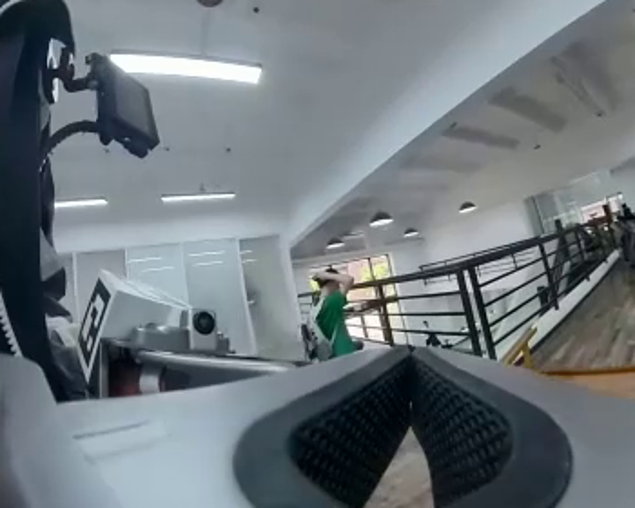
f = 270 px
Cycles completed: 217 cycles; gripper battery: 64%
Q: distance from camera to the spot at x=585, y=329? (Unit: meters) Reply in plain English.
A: It's roughly 1.76m from the lens.
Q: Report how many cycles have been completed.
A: 217 cycles
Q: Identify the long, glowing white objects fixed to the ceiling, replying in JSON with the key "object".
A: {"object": "ceiling lights"}
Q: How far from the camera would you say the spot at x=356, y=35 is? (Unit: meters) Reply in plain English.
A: I'd estimate 2.39m.
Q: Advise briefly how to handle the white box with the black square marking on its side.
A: Grip it gently by opposite sides.
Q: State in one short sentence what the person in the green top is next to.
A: The person is next to a dark metal railing.
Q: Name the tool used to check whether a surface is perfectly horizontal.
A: A spirit level
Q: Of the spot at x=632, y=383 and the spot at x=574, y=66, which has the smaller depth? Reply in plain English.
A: Should be the spot at x=632, y=383.
